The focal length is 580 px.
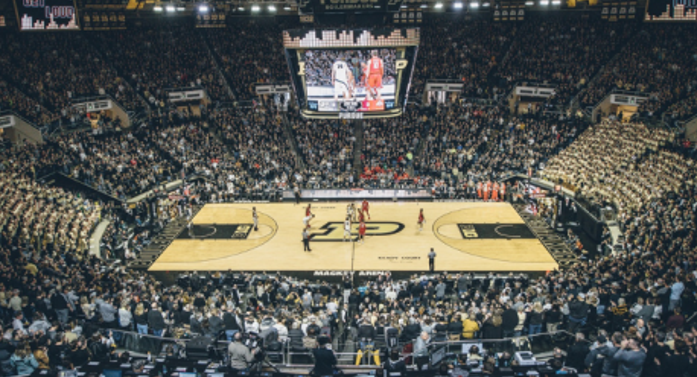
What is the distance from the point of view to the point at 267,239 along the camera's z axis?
31117mm

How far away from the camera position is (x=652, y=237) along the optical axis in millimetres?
23101

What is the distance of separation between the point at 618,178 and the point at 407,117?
682 inches

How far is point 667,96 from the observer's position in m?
38.8

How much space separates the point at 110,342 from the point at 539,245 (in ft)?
71.4

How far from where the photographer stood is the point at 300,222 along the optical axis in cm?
3385

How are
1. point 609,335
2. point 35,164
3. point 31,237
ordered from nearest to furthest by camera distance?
point 609,335 → point 31,237 → point 35,164

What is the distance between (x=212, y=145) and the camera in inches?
1614

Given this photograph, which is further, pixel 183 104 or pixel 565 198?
pixel 183 104

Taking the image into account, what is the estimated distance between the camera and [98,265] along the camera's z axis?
23.9m

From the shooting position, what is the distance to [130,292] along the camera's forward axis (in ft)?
63.5

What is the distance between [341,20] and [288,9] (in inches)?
725

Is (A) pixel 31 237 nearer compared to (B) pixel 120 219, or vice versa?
(A) pixel 31 237

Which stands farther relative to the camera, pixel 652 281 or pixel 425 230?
pixel 425 230

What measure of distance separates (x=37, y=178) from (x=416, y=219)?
2092 cm

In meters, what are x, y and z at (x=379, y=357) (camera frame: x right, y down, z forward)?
(0.82, 4.43, 15.31)

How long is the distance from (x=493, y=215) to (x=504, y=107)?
42.8ft

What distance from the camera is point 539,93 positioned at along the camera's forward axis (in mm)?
45518

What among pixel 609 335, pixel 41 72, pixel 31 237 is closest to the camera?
pixel 609 335

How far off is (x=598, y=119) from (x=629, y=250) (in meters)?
20.0

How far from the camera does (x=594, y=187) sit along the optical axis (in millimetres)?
32375

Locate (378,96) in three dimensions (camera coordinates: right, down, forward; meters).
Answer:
(2.09, -6.50, 40.68)

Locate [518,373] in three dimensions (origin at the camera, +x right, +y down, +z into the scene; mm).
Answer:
(3211, 3494, 11055)
